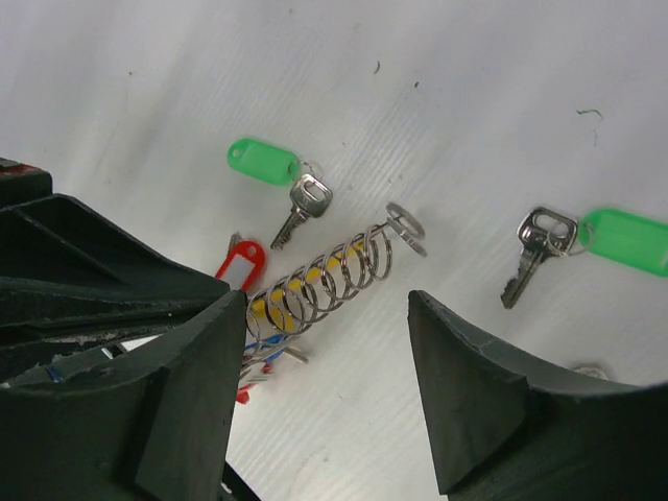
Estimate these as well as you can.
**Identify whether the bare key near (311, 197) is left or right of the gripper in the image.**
left

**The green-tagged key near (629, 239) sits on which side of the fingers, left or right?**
right

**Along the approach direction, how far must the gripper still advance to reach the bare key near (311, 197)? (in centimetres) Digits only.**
9

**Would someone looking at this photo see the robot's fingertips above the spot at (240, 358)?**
yes

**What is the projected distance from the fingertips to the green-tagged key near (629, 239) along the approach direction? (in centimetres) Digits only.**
4

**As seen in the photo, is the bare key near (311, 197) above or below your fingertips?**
above

